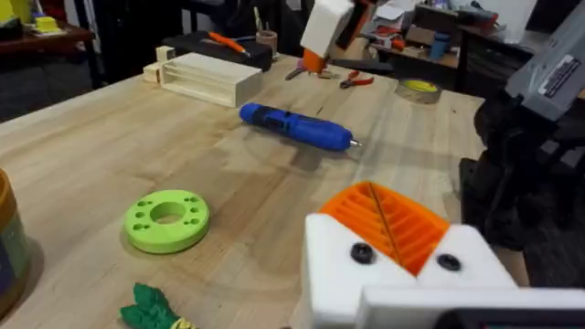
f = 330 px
How far does pixel 101,315 lie from the point of view of this shot? (in centimetres) No need to be exact. Spell it out.
Twenty-nine centimetres.

Tell me the distance between the camera and pixel 125,209. (in centimetres) No need to be exact. Spell it out.
Forty centimetres.

Pixel 35,40: more than 60 centimetres from the lens or not?
Yes.

